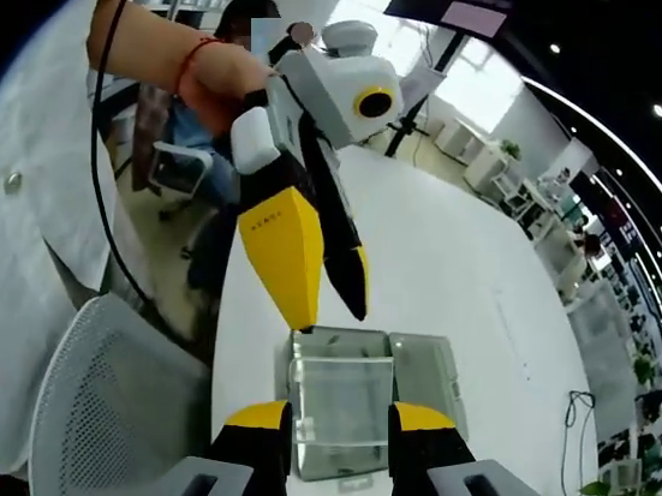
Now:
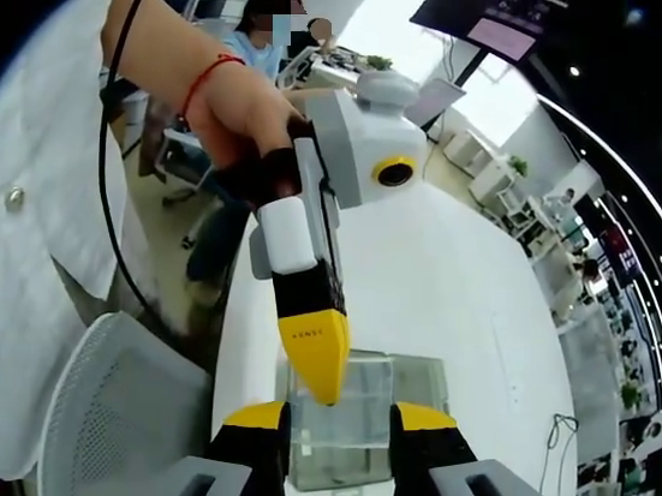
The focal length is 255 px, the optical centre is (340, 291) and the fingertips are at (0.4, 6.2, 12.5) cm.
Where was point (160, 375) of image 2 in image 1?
[152, 360]
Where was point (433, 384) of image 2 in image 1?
[440, 364]
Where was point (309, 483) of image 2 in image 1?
[313, 472]
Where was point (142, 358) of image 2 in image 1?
[133, 341]
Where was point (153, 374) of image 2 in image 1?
[144, 358]
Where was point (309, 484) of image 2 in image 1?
[313, 473]
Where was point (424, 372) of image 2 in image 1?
[430, 352]
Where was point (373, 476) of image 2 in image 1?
[381, 461]
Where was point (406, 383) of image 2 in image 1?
[410, 365]
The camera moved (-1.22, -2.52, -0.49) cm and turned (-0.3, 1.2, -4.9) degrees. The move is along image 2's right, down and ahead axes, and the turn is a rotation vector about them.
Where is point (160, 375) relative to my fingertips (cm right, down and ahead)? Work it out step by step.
Same point in image 1: (152, 360)
Lens distortion: too large to triangulate
Estimated depth: about 15.6 cm
Right of the camera: about -14.2 cm
Down from the camera: about 6.6 cm
Offset = (right, down, depth) - fingertips = (-14.2, 6.6, 15.6) - (0.4, 6.2, 12.5) = (-14.6, 0.4, 3.1) cm
Is that point where the fingertips would close? no
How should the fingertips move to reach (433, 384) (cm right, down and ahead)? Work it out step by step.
Same point in image 1: (440, 364)
Lens distortion: too large to triangulate
Estimated depth: about 33.7 cm
Right of the camera: about 13.4 cm
Down from the camera: about 13.6 cm
Offset = (right, down, depth) - fingertips = (13.4, 13.6, 33.7) - (0.4, 6.2, 12.5) = (13.0, 7.4, 21.2) cm
Is that point where the fingertips would close? no
